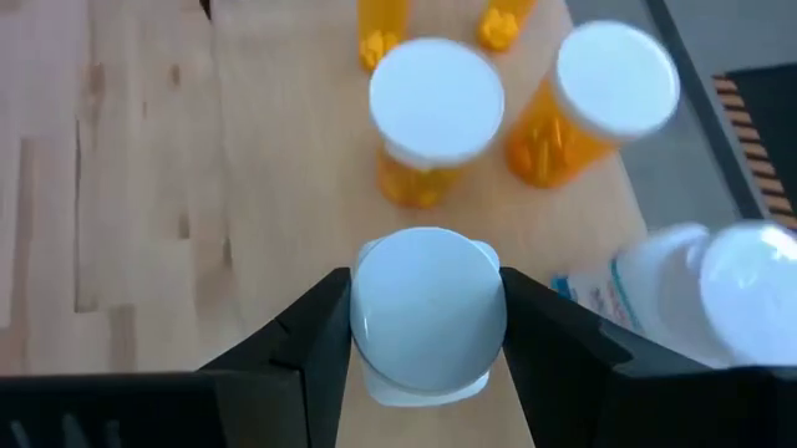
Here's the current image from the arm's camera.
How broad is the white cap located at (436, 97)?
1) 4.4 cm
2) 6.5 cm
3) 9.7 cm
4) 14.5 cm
1
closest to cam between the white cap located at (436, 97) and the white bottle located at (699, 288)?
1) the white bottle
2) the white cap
1
